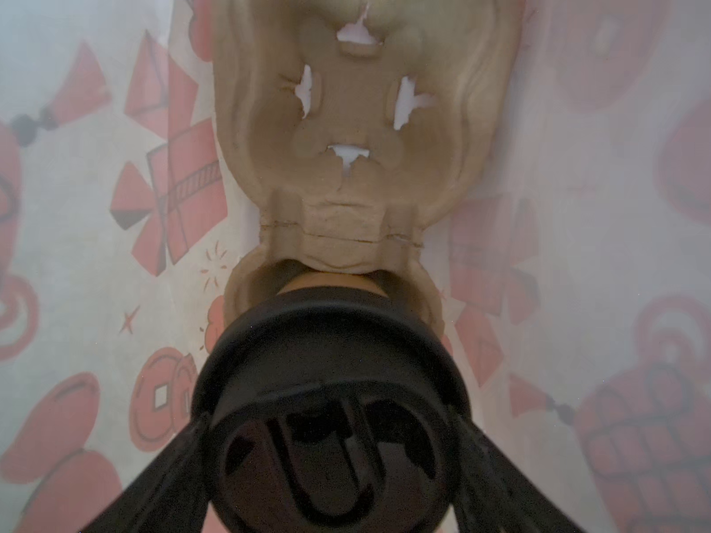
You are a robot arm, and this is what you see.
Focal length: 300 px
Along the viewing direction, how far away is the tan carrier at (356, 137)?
13.9 centimetres
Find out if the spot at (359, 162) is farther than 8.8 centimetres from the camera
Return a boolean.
true
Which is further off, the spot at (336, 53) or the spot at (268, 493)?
the spot at (336, 53)
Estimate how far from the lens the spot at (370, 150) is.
14.0 centimetres
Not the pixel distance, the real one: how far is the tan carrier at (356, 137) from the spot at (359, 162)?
1.1 centimetres
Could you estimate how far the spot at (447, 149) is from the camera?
13.0 centimetres
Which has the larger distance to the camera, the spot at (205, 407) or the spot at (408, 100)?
the spot at (408, 100)
